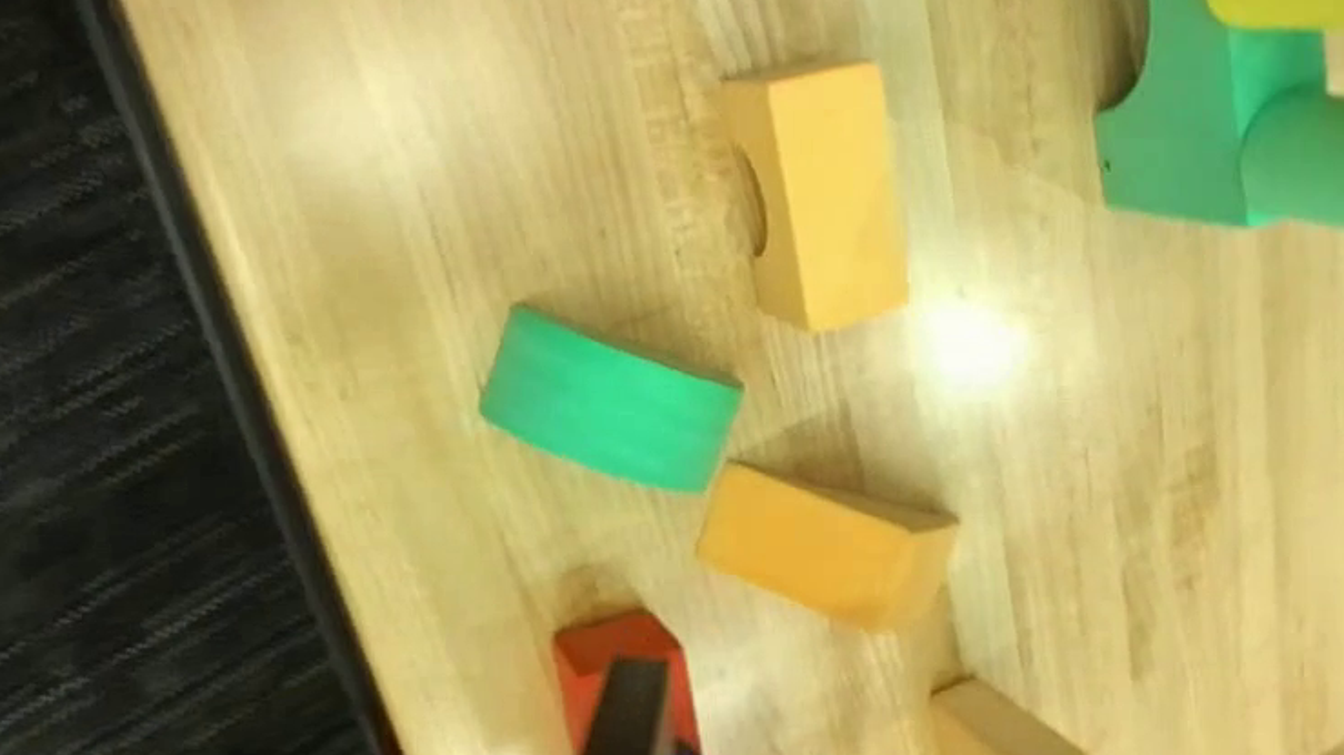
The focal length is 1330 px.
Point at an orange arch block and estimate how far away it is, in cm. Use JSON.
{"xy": [806, 117], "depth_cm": 39.1}
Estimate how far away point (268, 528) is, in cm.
136.2
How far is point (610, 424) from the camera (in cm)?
39.5
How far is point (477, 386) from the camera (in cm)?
41.6
